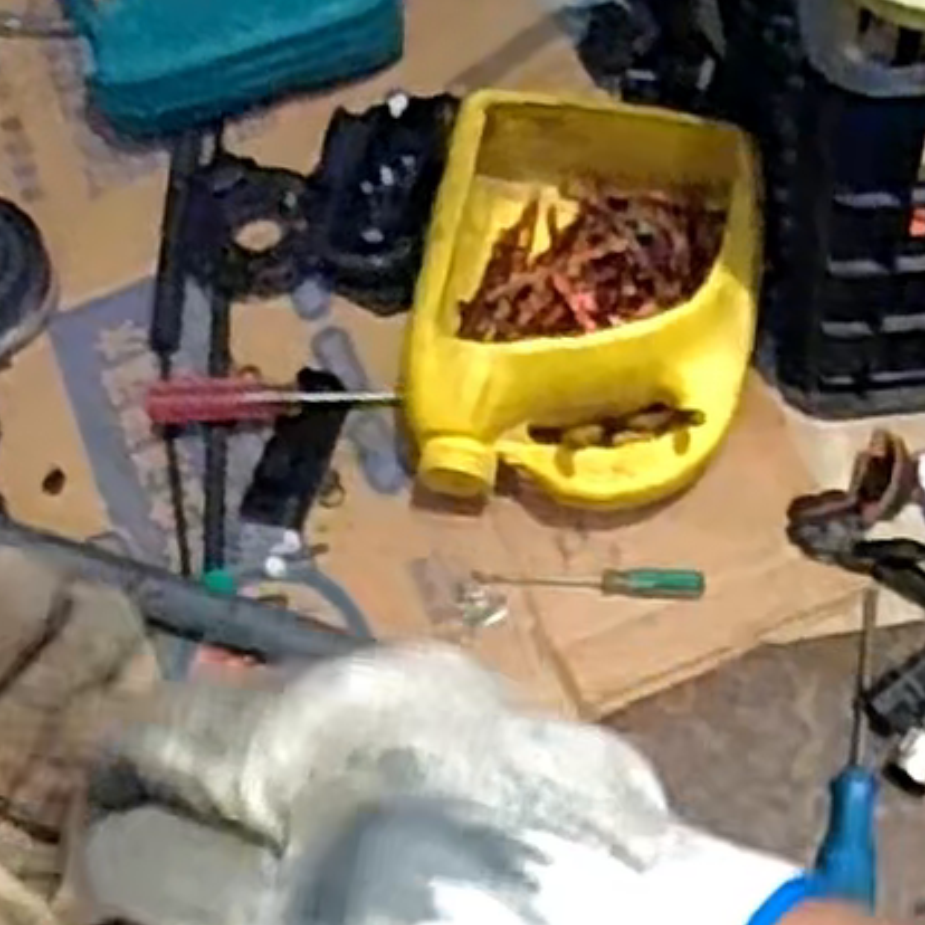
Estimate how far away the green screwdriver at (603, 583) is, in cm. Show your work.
Edges: (479, 582), (706, 582)
Physical size across the view ≈ 11.9 cm
Size in the image = 706 − 479 = 227 px
Focal length ≈ 1620 px
Distance from the camera = focal length × physical size / size in the image = 1620 × 11.9 / 227 = 84.9 cm
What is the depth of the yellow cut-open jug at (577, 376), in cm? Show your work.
Edges: (582, 100), (582, 510)
Physical size across the view ≈ 22.2 cm
Size in the image = 510 − 100 = 410 px
Distance from the camera = focal length × physical size / size in the image = 1620 × 22.2 / 410 = 87.7 cm
